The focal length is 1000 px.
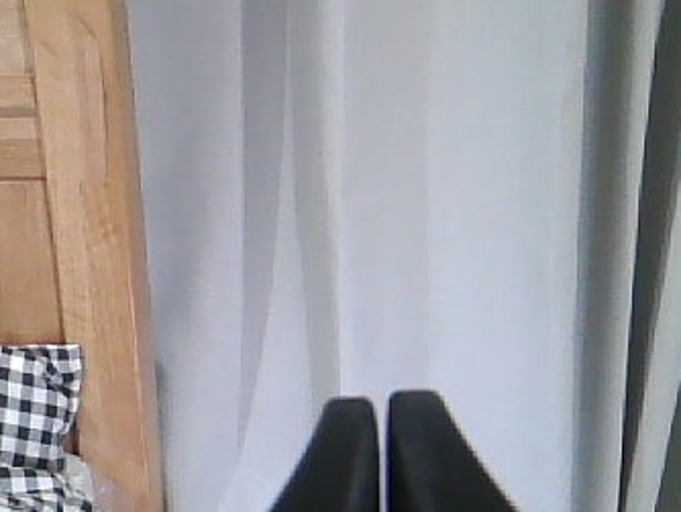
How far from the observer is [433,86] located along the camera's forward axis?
892mm

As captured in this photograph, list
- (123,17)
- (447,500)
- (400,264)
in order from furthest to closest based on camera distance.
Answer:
1. (400,264)
2. (123,17)
3. (447,500)

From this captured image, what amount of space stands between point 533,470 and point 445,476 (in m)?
0.939

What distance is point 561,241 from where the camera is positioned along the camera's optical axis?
92.7 cm

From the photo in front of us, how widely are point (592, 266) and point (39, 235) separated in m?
0.553

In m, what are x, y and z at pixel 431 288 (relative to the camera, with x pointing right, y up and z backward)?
(0.086, -0.031, -0.949)

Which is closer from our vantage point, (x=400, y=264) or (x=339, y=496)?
(x=339, y=496)

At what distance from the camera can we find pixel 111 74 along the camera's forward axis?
29.98 inches

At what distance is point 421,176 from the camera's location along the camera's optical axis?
0.915m

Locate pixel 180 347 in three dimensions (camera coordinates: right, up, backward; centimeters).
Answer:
(-15.0, -8.6, -96.4)

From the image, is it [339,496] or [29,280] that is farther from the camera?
[29,280]

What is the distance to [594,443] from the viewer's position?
3.703ft

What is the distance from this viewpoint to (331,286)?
2.925 feet

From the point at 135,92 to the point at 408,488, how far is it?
0.838 metres

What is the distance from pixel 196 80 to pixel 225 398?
306 mm

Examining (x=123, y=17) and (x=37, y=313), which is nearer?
(x=123, y=17)

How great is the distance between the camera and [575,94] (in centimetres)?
88.3

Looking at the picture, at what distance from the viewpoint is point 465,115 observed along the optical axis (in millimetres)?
898

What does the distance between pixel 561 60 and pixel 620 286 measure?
28.4 cm

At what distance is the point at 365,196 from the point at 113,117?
229mm

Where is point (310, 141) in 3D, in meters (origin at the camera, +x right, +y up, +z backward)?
(-0.025, 0.099, -0.869)

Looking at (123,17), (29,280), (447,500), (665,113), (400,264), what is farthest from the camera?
(665,113)

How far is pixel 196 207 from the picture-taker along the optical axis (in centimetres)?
93.9
